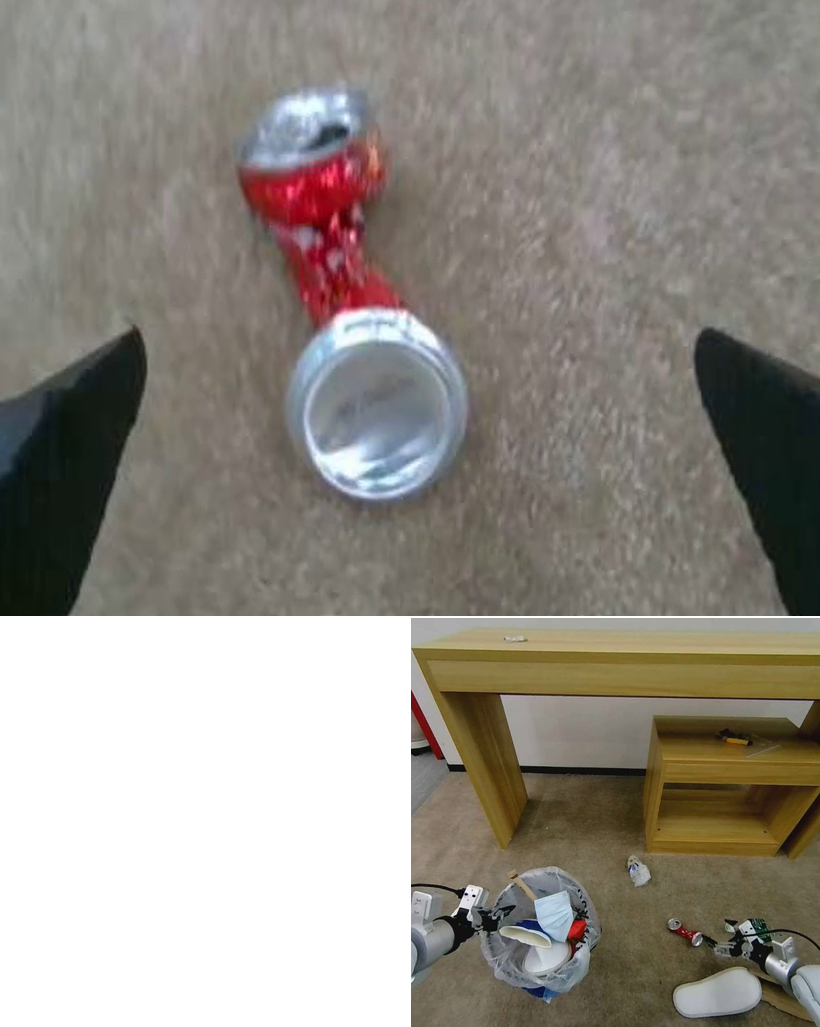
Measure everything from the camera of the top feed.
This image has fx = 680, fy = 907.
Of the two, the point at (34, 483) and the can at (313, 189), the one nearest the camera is the point at (34, 483).
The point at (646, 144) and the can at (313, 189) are 6 in apart.
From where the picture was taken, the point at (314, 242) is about 10 in away.
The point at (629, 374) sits 10 in from the camera.
